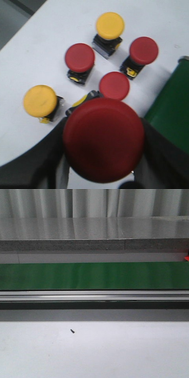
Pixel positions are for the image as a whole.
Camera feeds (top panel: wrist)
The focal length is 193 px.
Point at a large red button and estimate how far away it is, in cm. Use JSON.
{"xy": [103, 137], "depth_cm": 9.3}
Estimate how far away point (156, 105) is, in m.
0.24
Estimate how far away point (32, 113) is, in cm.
22.1
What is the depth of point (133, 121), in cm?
9.6
